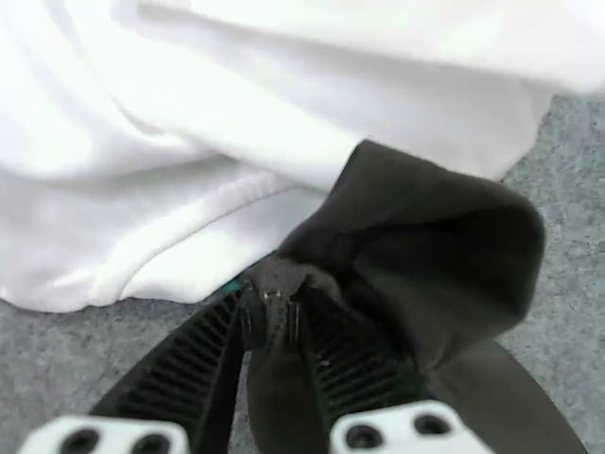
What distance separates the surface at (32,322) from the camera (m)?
approx. 0.144m
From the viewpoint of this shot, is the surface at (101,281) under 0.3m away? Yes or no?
yes
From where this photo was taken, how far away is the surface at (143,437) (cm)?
approx. 7.2cm
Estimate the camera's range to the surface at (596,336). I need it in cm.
approx. 19.1cm
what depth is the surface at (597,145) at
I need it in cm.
approx. 18.6cm
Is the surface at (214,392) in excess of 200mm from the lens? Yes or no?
no
